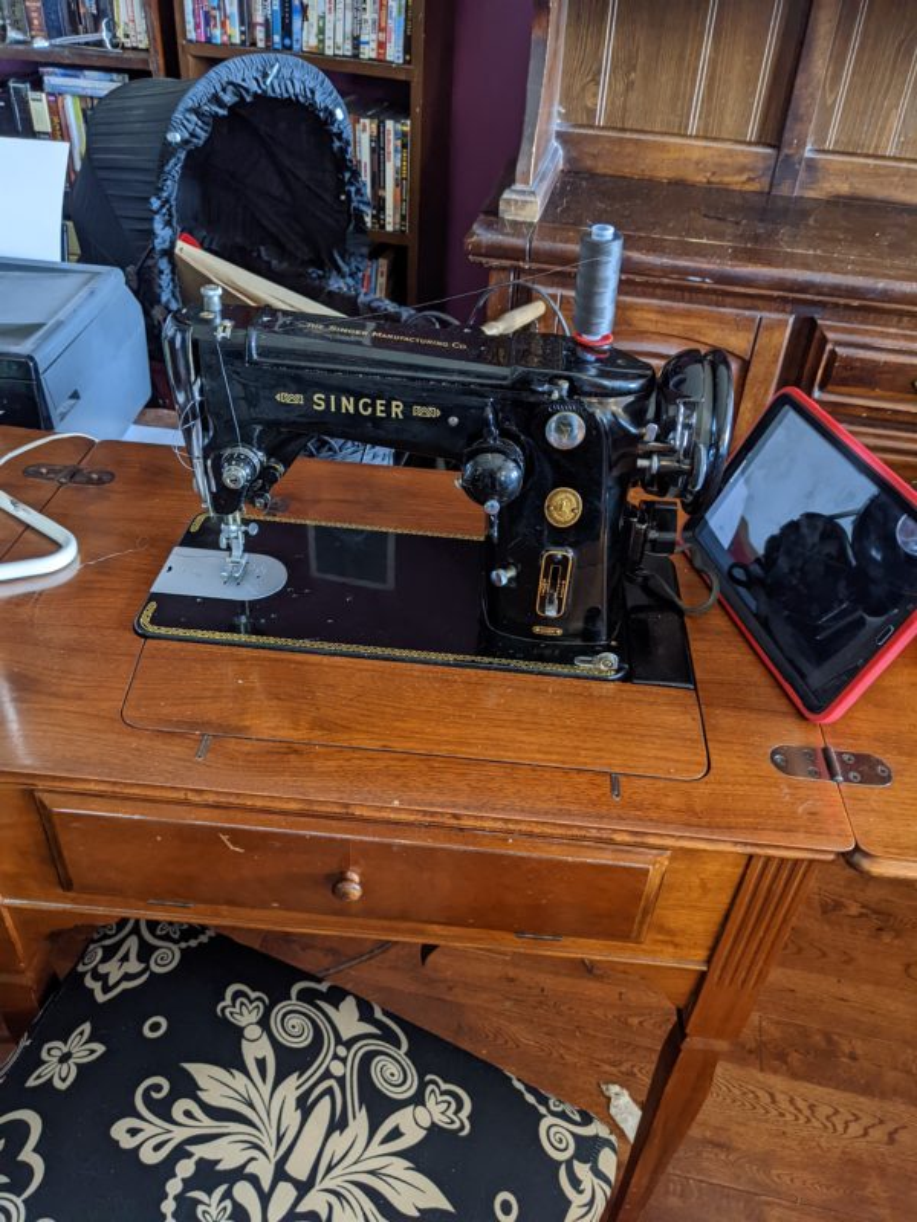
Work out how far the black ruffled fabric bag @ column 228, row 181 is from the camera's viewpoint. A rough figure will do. It's about 69 in away.
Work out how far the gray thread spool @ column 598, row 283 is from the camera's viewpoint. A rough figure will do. It's about 39 in away.
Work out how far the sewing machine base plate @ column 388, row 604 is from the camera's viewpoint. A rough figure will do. It's about 44 in away.
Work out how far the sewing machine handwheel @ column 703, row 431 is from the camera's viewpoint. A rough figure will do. It's about 40 in away.
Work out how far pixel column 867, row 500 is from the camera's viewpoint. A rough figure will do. It's about 40 in away.
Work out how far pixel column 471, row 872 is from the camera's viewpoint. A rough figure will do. It's about 39 in away.
